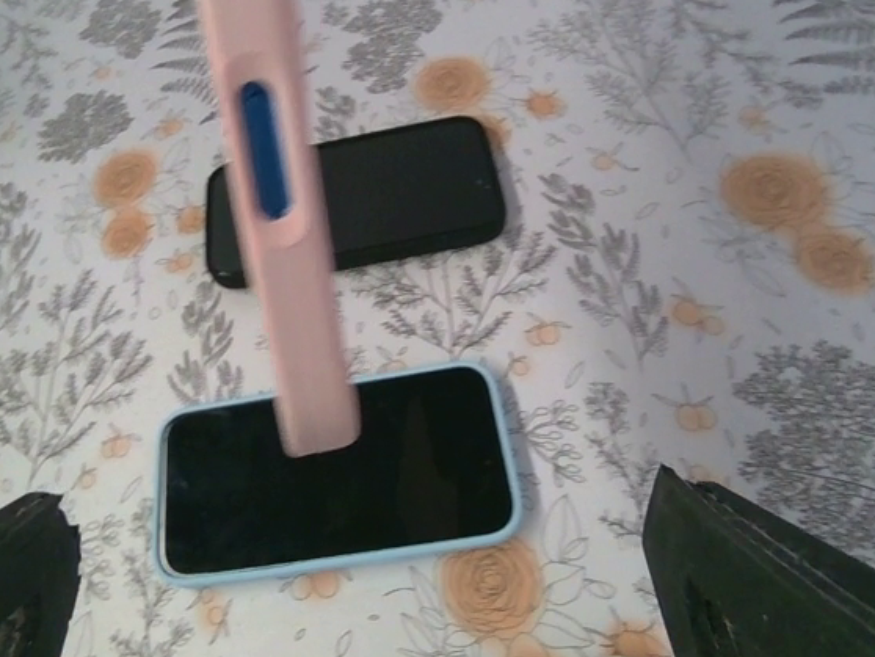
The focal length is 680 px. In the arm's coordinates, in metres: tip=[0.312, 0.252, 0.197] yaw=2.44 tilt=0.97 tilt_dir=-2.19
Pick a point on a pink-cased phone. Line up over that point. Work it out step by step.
Pink-cased phone: at (304, 383)
Where the gripper would land: (441, 622)
Gap right in the picture ≈ -0.011 m
Gap up in the picture ≈ 0.021 m
Picture right, in the arm's axes = (cos(yaw), sin(yaw)) = (cos(2.44), sin(2.44)) = (-0.764, 0.645)
Picture up, in the arm's axes = (-sin(yaw), cos(yaw)) = (-0.645, -0.764)
Move = gap right × picture right + gap up × picture up = -0.011 × (-0.764, 0.645) + 0.021 × (-0.645, -0.764) = (-0.005, -0.023) m
New position = tip + move = (0.312, 0.252) + (-0.005, -0.023) = (0.307, 0.229) m
Length of the move = √((-0.005)² + (-0.023)²) = 0.024 m
Already lined up (within 0.02 m)? 0.024 ≥ 0.02, so no
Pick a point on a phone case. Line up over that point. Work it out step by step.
Phone case: at (193, 580)
Where the gripper would land: (441, 622)
Gap right in the picture ≈ -0.097 m
Gap up in the picture ≈ 0.015 m
Picture right, in the arm's axes = (cos(yaw), sin(yaw)) = (cos(2.44), sin(2.44)) = (-0.764, 0.645)
Picture up, in the arm's axes = (-sin(yaw), cos(yaw)) = (-0.645, -0.764)
Move = gap right × picture right + gap up × picture up = -0.097 × (-0.764, 0.645) + 0.015 × (-0.645, -0.764) = (0.064, -0.074) m
New position = tip + move = (0.312, 0.252) + (0.064, -0.074) = (0.376, 0.178) m
Length of the move = √(0.064² + (-0.074)²) = 0.098 m
Already lined up (within 0.02 m)? 0.098 ≥ 0.02, so no
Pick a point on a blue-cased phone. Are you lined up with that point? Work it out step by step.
Blue-cased phone: at (267, 513)
Where the gripper would land: (441, 622)
Gap right in the picture ≈ -0.068 m
Gap up in the picture ≈ 0.039 m
Picture right, in the arm's axes = (cos(yaw), sin(yaw)) = (cos(2.44), sin(2.44)) = (-0.764, 0.645)
Picture up, in the arm's axes = (-sin(yaw), cos(yaw)) = (-0.645, -0.764)
Move = gap right × picture right + gap up × picture up = -0.068 × (-0.764, 0.645) + 0.039 × (-0.645, -0.764) = (0.027, -0.074) m
New position = tip + move = (0.312, 0.252) + (0.027, -0.074) = (0.339, 0.178) m
Length of the move = √(0.027² + (-0.074)²) = 0.079 m
Lined up (within 0.02 m)? 0.079 ≥ 0.02, so no
